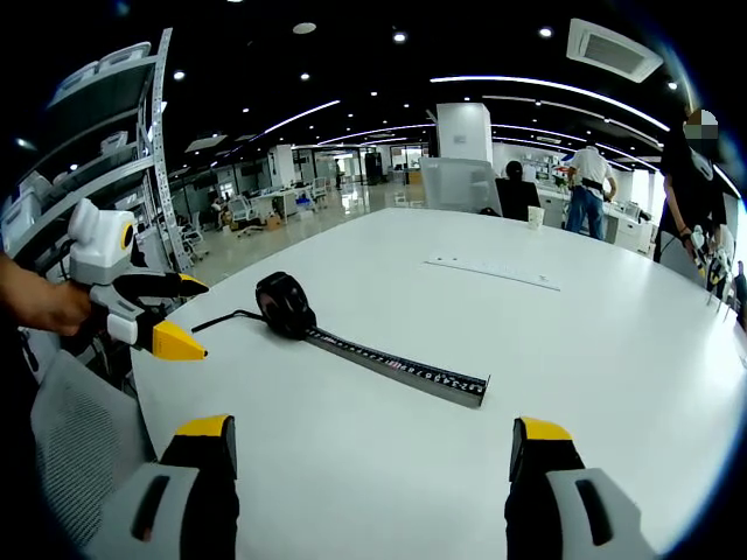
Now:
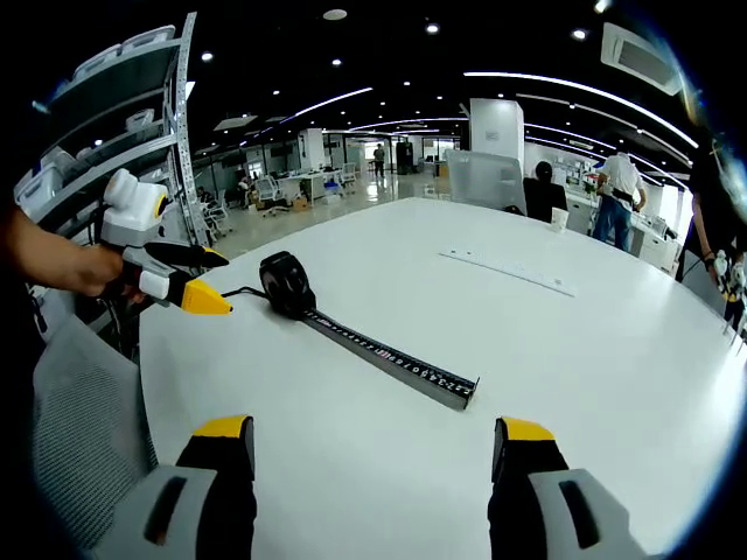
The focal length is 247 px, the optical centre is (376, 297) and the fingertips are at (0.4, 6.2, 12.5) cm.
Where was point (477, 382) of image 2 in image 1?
[488, 379]
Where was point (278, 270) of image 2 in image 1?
[277, 290]
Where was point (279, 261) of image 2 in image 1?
[277, 282]
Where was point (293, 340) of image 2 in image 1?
[297, 359]
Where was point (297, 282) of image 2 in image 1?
[297, 302]
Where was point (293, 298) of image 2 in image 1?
[294, 317]
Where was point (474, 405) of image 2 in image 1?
[487, 401]
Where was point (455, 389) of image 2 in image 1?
[469, 388]
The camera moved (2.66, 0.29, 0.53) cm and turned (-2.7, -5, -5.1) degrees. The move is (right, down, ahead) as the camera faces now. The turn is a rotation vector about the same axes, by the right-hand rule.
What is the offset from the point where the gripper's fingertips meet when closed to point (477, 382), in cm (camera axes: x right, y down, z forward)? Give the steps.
Same point in image 1: (488, 379)
Lens distortion: too large to triangulate
Depth by eye: about 19.7 cm
Right of the camera: about 8.9 cm
Down from the camera: about 7.5 cm
Offset = (right, down, depth) - fingertips = (8.9, 7.5, 19.7) - (0.4, 6.2, 12.5) = (8.5, 1.3, 7.2) cm
Would the fingertips close on that exact spot? no
